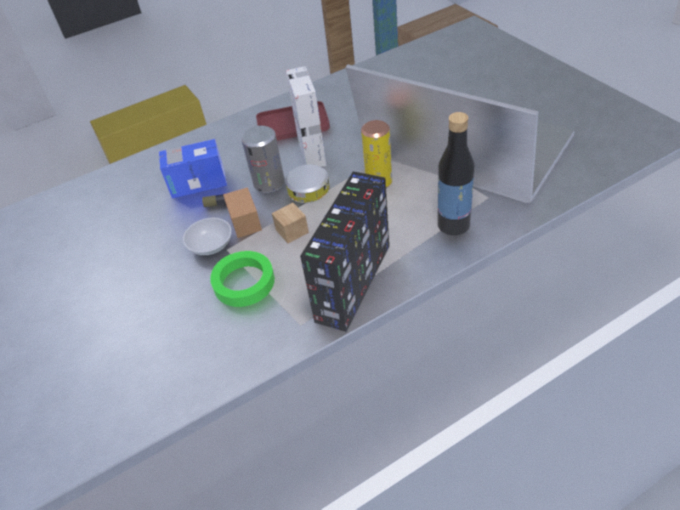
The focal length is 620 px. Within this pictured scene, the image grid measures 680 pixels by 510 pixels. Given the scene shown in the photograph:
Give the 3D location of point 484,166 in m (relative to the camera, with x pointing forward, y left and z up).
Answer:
(1.134, -0.265, 0.163)

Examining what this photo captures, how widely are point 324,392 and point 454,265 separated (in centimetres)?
99.8

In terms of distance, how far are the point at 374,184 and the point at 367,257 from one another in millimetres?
119

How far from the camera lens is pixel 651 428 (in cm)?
120.2

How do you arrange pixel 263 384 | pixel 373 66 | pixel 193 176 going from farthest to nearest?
pixel 373 66 > pixel 193 176 > pixel 263 384

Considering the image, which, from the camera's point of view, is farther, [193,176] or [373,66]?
[373,66]

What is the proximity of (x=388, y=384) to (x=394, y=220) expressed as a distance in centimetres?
91.2

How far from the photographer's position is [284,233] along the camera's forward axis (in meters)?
1.127

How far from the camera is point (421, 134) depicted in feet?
3.806

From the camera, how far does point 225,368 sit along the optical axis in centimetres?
96.7

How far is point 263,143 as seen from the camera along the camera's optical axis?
116.4 centimetres

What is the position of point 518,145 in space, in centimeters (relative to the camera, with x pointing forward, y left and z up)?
(104.3, -30.1, 18.4)

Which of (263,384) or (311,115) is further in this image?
(311,115)

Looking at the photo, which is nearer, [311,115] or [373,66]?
[311,115]

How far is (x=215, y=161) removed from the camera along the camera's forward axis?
1.231 metres

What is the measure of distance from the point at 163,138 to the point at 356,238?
207.4cm

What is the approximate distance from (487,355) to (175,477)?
1.019m

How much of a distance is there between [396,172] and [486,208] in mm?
203

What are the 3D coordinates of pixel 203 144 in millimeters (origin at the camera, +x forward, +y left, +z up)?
(1251, 276, 223)

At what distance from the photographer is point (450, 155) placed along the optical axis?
1.004 meters

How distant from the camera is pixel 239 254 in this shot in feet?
3.616

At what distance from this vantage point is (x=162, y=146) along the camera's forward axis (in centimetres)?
140.1

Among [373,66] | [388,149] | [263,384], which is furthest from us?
[373,66]
